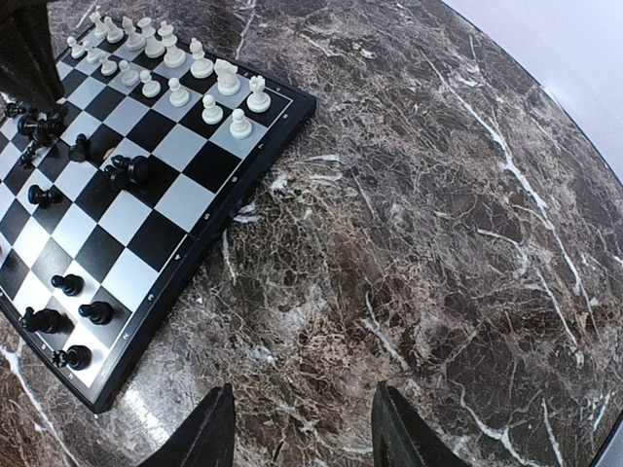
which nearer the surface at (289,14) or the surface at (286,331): surface at (286,331)
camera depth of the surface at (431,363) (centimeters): 21.0
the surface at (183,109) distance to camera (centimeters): 23.8
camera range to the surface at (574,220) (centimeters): 24.9
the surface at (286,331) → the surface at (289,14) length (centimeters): 30.8
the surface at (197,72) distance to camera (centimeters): 24.3
